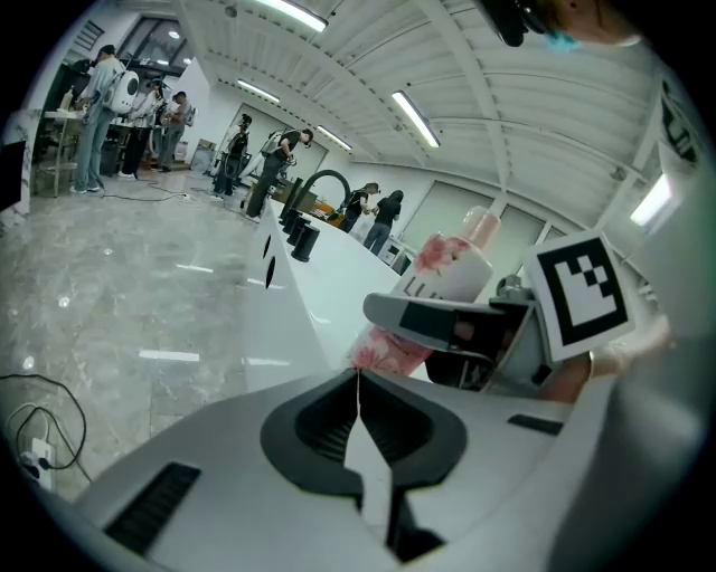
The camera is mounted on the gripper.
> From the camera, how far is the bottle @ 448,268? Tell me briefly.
About 0.13 meters from the camera.
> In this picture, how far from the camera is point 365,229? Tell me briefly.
4.32 meters or so.
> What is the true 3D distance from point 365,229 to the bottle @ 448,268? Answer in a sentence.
It's about 4.44 meters.
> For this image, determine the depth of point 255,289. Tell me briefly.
Roughly 0.64 meters from the viewpoint.
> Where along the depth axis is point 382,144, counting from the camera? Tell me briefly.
3.97 meters or so.
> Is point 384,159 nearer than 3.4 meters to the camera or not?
No.
